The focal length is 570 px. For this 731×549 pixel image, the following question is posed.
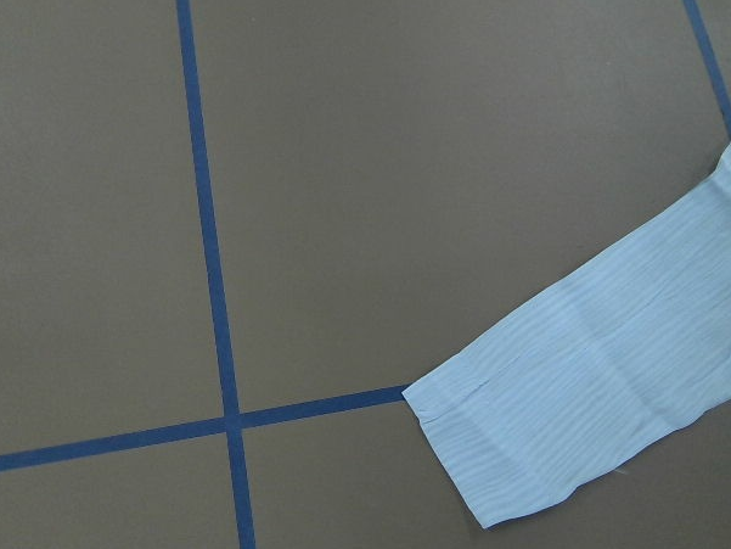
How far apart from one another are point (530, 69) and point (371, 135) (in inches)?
5.34

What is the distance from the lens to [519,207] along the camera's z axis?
0.413 meters

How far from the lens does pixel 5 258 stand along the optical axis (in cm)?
38.9

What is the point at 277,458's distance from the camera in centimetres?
36.7

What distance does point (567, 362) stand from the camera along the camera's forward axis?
38.7 centimetres

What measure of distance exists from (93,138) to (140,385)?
0.183 meters

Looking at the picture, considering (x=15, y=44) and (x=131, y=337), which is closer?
(x=131, y=337)

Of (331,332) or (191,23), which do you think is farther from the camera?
(191,23)

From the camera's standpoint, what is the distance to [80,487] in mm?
358

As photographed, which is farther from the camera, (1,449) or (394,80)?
(394,80)

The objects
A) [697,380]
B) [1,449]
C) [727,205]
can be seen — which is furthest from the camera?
[727,205]

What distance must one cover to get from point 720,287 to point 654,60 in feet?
0.604

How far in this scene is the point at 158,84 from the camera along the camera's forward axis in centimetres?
42.3

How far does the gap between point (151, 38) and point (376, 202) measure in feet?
0.702

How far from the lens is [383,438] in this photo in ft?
1.223

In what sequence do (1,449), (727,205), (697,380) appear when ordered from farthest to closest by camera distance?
(727,205), (697,380), (1,449)

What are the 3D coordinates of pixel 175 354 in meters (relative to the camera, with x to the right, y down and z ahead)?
(-0.128, 0.054, 0.379)

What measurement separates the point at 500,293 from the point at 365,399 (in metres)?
0.120

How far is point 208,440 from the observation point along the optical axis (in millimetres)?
368

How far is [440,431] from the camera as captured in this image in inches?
14.69

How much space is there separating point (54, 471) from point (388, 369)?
0.226 metres

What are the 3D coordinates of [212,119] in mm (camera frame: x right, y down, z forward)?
(-113, -114, 418)

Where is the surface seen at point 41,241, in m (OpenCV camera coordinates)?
(-0.225, -0.023, 0.393)
